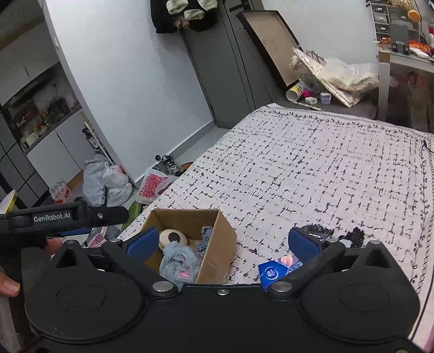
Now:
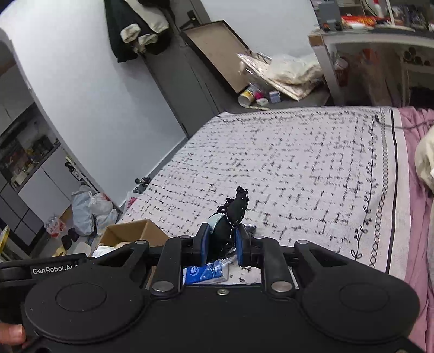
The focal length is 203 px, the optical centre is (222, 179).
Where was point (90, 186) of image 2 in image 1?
[106, 156]
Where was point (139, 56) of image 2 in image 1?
[178, 31]
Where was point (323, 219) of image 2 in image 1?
[391, 230]
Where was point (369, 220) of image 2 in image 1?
[423, 236]
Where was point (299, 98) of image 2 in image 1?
[350, 105]
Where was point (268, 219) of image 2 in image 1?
[340, 224]
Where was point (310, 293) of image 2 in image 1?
on the gripper
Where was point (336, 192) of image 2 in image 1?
[399, 207]
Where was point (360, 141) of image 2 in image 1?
[414, 163]
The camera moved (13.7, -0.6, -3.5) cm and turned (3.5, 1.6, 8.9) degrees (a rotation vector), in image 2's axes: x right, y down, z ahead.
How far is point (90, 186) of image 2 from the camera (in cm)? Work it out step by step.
Same point in image 1: (106, 156)
Lens distortion: too large to triangulate
Depth ≈ 148.3 cm
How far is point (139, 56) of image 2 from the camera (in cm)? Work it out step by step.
Same point in image 1: (178, 31)
Lens distortion: too large to triangulate
Depth ≈ 141.9 cm
